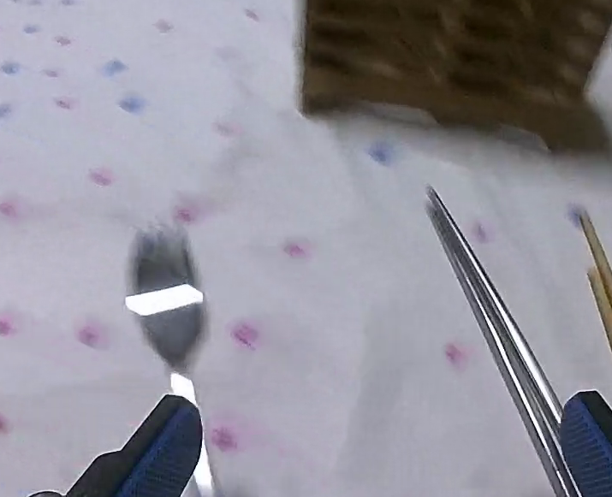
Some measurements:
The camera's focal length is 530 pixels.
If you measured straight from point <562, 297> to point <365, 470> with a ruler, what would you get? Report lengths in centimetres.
approx. 10.7 cm

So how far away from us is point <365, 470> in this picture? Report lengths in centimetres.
approx. 15.3 cm

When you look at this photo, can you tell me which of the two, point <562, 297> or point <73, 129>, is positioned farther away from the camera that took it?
point <73, 129>

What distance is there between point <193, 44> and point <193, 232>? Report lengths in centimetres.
approx. 14.6 cm

